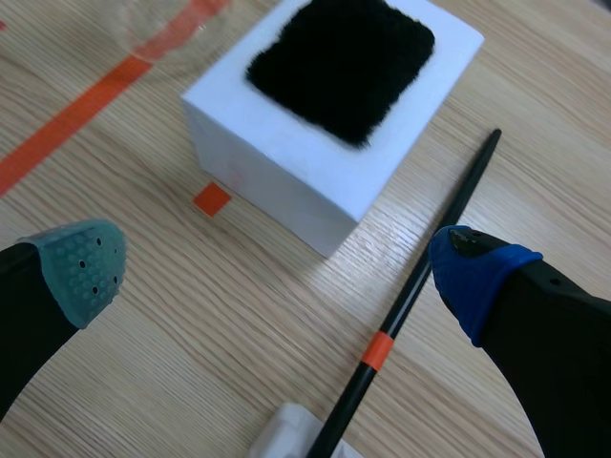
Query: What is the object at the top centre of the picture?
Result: It is a white block with a patch of black fuzzy material on top.
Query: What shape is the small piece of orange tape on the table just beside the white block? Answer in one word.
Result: Square
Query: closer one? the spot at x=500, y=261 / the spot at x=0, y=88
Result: the spot at x=500, y=261
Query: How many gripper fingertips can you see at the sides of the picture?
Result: Two fingertips
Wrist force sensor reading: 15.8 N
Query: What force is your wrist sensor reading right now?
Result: 15.8 N
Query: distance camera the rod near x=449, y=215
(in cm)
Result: 26.7 centimeters
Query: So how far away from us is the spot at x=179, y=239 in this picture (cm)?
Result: 24.6 centimeters
